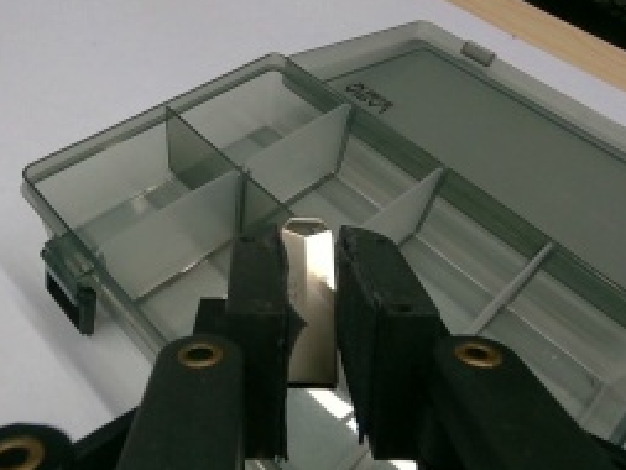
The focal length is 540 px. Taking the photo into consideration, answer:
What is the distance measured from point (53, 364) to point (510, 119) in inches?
10.33

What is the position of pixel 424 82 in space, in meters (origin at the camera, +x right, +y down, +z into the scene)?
(0.063, -0.088, 0.317)

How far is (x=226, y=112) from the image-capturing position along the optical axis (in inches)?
9.71

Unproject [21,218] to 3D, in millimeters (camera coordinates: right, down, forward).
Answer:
(-125, -7, 220)

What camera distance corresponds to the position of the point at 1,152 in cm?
24.2

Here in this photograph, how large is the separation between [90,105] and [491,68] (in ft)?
0.77

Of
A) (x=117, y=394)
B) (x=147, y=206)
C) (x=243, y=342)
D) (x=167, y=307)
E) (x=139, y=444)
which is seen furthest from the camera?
(x=147, y=206)

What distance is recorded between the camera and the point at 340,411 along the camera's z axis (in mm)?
190

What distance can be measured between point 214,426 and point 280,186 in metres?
0.18

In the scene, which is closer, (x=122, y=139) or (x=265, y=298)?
(x=265, y=298)

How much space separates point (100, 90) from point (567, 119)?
26.0 cm

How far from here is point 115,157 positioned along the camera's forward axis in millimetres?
210

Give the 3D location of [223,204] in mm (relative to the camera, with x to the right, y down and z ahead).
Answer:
(-34, -12, 204)

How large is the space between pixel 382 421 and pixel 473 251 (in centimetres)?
17.5

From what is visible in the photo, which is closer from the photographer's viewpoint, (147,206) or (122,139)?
(122,139)

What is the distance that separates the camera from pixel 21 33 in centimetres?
30.2

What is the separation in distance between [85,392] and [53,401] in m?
0.01

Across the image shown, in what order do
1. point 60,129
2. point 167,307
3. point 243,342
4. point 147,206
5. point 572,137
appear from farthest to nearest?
1. point 572,137
2. point 60,129
3. point 147,206
4. point 167,307
5. point 243,342

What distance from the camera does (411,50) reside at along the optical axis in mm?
332

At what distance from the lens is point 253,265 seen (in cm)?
8.8

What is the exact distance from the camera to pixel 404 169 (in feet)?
0.77

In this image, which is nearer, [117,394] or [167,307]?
[117,394]

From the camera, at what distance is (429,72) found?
0.32 metres
